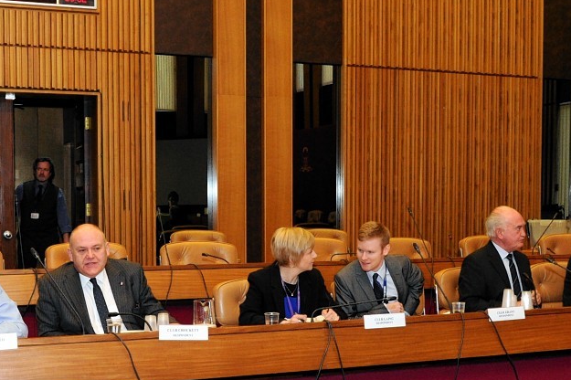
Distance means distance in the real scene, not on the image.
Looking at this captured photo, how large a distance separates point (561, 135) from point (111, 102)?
545 centimetres

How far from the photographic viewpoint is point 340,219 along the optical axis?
366 inches

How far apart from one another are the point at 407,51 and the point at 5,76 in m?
3.97

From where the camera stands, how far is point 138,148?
28.2 feet

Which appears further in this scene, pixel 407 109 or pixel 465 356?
pixel 407 109

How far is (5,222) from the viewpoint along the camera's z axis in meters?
8.39

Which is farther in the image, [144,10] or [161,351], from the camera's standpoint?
[144,10]

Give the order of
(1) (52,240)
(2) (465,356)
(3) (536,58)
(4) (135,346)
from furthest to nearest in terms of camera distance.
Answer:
1. (3) (536,58)
2. (1) (52,240)
3. (2) (465,356)
4. (4) (135,346)

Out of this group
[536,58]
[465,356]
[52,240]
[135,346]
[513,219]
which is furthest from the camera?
[536,58]

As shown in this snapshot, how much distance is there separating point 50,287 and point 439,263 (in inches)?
123

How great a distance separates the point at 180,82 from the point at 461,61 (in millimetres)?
5603

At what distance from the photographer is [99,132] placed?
334 inches

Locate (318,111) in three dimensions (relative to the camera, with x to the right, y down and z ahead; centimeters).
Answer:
(35, -85, 1042)

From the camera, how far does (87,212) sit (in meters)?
8.57

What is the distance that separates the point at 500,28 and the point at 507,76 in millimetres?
505

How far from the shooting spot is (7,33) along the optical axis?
8172 millimetres

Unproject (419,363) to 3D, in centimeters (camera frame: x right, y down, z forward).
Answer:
(54, 70, 381)

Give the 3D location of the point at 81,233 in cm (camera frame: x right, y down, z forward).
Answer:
(-93, 20, 428)

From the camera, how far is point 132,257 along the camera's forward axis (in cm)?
856

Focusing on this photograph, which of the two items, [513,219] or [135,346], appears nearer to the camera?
[135,346]

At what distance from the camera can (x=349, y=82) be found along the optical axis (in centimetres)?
941

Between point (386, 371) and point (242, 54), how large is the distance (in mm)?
5683

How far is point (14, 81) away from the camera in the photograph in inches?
323
